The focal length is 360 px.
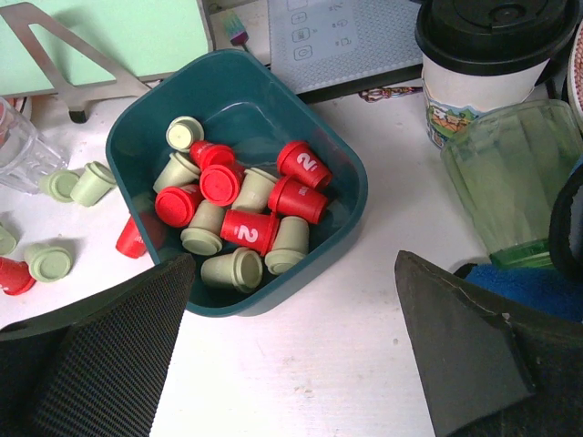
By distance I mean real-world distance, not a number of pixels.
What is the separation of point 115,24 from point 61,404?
39.4cm

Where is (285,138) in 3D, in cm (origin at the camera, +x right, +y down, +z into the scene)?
(-0.8, -8.0, 35.2)

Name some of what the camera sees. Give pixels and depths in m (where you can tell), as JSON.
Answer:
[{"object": "greenish glass", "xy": [510, 177]}, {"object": "black-lidded paper cup", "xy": [487, 55], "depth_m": 0.204}, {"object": "basket", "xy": [255, 100], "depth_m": 0.375}]

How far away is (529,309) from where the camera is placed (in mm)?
86

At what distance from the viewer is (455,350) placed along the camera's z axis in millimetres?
96

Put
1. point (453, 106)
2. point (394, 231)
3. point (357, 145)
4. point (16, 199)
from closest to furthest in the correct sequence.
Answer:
point (453, 106) < point (394, 231) < point (357, 145) < point (16, 199)

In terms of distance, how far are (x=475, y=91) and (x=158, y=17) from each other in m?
0.295

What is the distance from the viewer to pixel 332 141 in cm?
26.5

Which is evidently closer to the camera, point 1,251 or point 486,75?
point 486,75

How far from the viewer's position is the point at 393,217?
294mm

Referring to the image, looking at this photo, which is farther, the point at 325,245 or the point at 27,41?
the point at 27,41

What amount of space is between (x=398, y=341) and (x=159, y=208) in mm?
223

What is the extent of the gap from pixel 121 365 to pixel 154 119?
32.0cm

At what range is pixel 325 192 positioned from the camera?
1.040 feet

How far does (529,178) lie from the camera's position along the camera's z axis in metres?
0.210

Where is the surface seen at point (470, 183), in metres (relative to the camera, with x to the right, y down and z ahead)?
(0.116, -0.024, 0.234)

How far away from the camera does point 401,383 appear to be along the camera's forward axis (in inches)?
9.56

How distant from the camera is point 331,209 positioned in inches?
12.19
